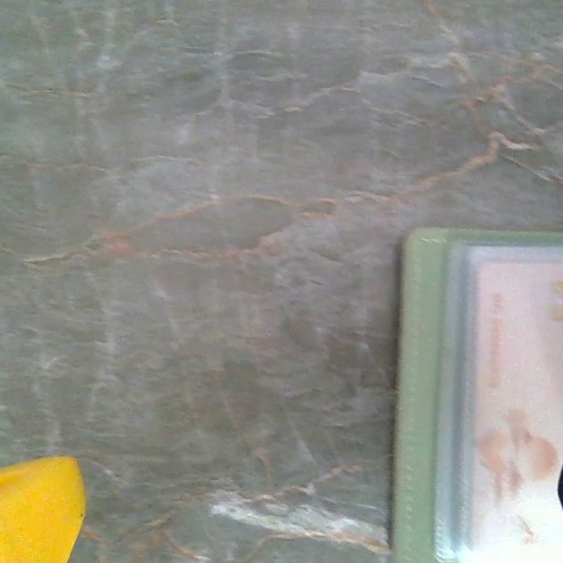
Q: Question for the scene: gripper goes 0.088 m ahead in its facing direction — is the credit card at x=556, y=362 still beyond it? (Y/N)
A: N
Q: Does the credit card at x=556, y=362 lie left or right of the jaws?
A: Right, as far as I can tell.
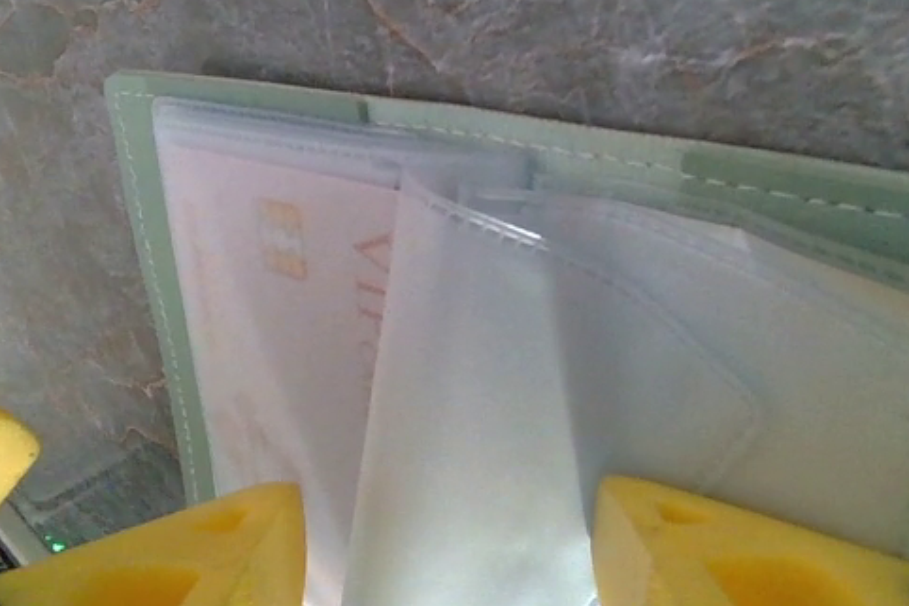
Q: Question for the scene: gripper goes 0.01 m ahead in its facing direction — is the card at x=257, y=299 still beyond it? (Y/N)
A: Y
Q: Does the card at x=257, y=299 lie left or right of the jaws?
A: Left, as far as I can tell.
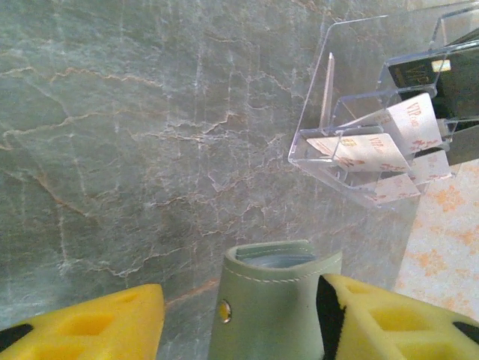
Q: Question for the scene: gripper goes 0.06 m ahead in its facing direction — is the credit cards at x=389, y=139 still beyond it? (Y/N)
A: Y
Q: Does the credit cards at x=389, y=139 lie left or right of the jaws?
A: Right, as far as I can tell.
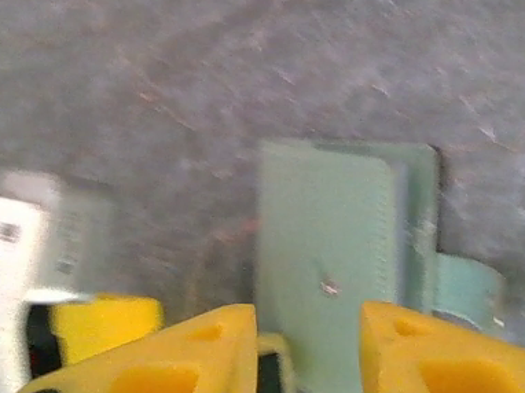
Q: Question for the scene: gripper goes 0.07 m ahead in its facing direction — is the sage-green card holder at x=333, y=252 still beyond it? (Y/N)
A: Y
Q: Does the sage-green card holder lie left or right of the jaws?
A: Right, as far as I can tell.
